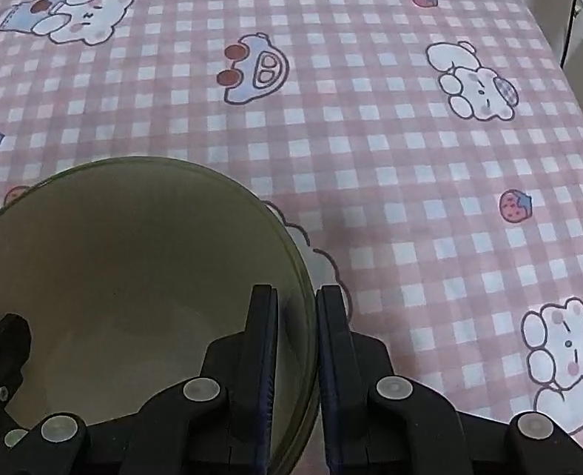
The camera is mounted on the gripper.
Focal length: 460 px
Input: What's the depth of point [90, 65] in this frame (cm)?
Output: about 28.8 cm
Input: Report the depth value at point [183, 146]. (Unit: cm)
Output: about 26.4 cm
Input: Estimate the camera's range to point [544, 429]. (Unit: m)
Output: about 0.068 m
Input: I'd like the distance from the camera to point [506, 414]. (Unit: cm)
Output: about 20.6 cm
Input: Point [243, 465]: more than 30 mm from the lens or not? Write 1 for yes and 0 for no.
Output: 1
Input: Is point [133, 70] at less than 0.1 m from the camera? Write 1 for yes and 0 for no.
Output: 0
